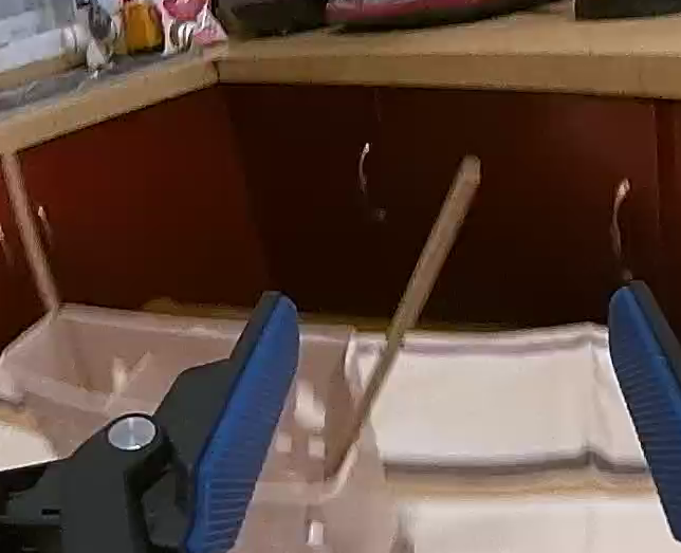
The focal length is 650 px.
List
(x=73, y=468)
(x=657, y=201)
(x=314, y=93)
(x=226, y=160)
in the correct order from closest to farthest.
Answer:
1. (x=73, y=468)
2. (x=657, y=201)
3. (x=314, y=93)
4. (x=226, y=160)

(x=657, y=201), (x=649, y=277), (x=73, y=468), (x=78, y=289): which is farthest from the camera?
(x=78, y=289)

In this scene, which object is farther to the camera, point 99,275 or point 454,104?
point 99,275

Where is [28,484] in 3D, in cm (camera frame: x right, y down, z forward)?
(-4.4, 3.1, 8.1)

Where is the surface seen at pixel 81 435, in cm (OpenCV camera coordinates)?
(-12.6, 8.1, 29.2)

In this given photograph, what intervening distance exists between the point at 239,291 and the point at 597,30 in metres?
0.738

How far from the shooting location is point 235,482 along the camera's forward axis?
0.292 ft

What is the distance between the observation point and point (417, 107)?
2.304 ft

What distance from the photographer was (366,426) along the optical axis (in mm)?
280

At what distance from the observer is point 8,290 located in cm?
84.9

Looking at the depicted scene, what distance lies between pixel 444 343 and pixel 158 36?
3.272ft

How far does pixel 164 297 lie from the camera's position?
3.351 ft

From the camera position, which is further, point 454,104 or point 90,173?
point 90,173

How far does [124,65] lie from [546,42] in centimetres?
87.8

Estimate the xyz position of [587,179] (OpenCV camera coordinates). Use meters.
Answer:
(0.231, -0.088, 0.575)

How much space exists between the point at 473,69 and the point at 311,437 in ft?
1.444

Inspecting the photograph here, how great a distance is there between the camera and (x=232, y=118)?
1.021 meters

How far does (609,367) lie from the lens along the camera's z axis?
448 mm

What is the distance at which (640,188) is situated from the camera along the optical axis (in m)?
0.535

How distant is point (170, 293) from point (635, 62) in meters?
0.783

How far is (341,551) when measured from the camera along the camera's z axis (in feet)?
0.903

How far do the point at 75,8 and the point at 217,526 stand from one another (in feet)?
4.768

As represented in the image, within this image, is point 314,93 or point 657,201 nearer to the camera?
point 657,201
